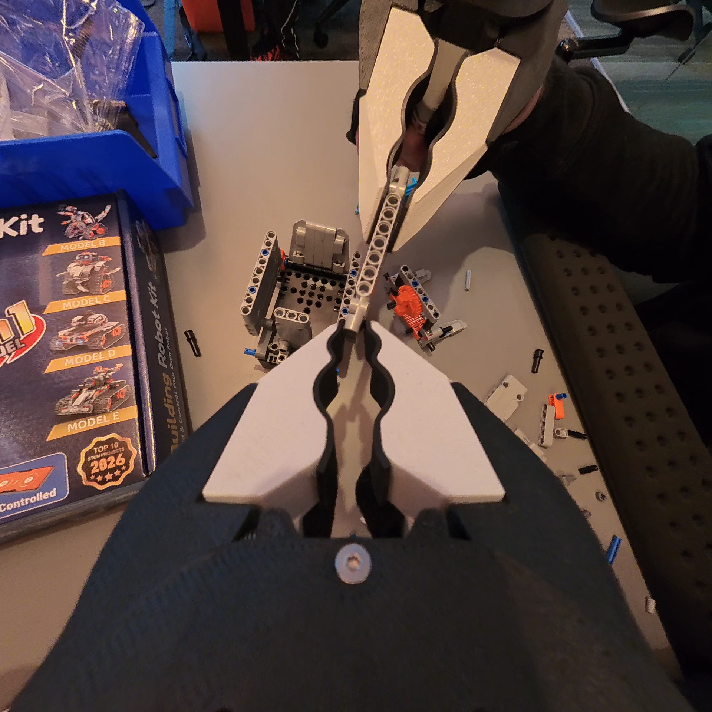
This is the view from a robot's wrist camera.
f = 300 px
What depth does the camera see the spot at pixel (x=441, y=52) at? Round it. Write numbers in words.
=> Sixteen centimetres
Which is farther out, the spot at pixel (x=203, y=597) or the spot at pixel (x=315, y=510)?
=> The spot at pixel (x=315, y=510)
Let me know the depth of the spot at pixel (x=424, y=59). Round it. Write numbers in words.
=> Fourteen centimetres
Guess how far the spot at pixel (x=187, y=471) is from the lens. Round it. Write numbers in words.
=> Seven centimetres
Check whether the distance from the camera to the spot at pixel (x=601, y=86) exceeds 10 centimetres. (yes/no)
=> Yes
Using depth, how far is the spot at pixel (x=187, y=471) from the spot at pixel (x=424, y=59)? Round it. Write numbers in words.
=> Nineteen centimetres
Please estimate how far the spot at pixel (x=70, y=219) lies from the spot at pixel (x=315, y=510). Round it. Write numbers in words.
=> Twenty-nine centimetres
Taking depth into account, what's the distance between the spot at pixel (x=203, y=597) and the spot at pixel (x=441, y=52)? Round it. Write numbers in words.
=> Twenty-three centimetres
